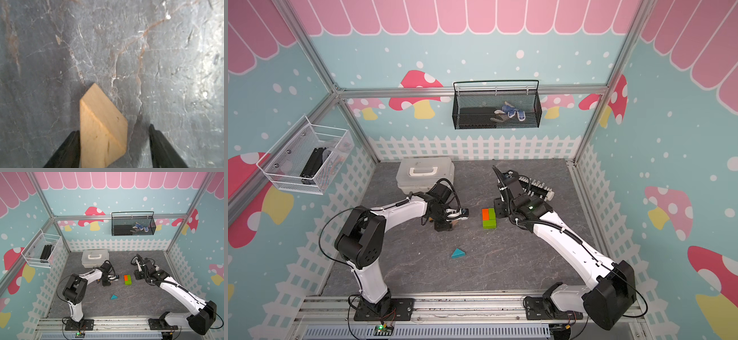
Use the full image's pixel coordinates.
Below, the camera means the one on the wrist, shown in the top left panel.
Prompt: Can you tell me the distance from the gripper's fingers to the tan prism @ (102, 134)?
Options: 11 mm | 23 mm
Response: 23 mm

